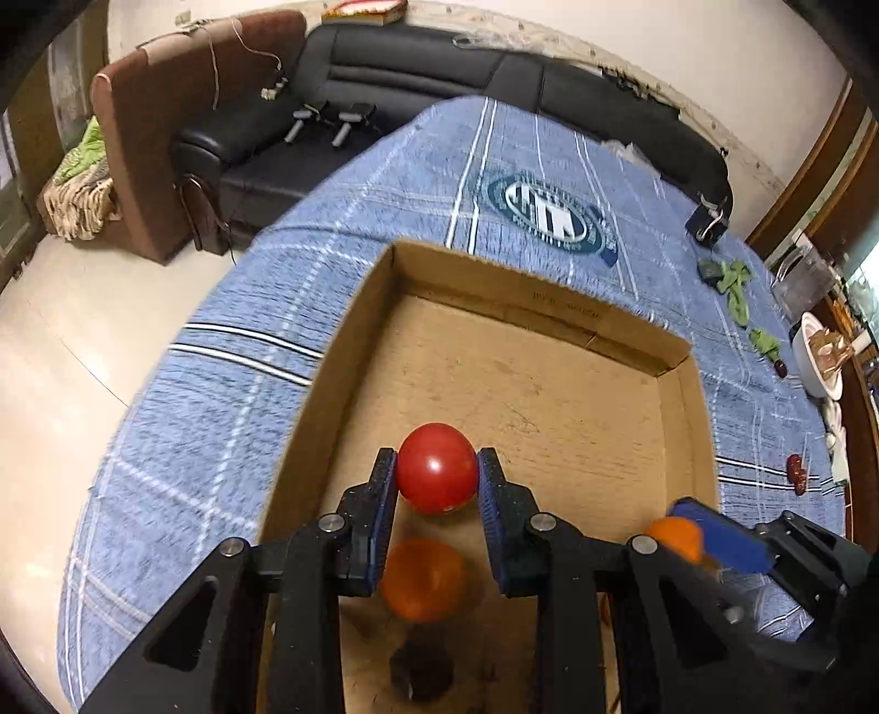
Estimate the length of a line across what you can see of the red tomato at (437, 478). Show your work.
Physical size ≈ 3.3 cm
Edges: (437, 422), (437, 516)
Apparent size = 516 - 422 = 94 px
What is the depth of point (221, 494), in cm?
11.6
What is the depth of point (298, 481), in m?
0.112
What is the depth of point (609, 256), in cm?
27.1
